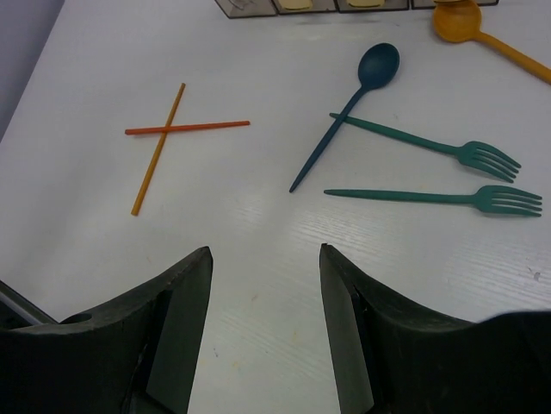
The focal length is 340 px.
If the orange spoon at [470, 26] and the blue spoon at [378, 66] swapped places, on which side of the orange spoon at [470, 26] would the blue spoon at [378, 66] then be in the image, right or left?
Right
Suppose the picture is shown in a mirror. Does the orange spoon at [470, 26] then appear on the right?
No
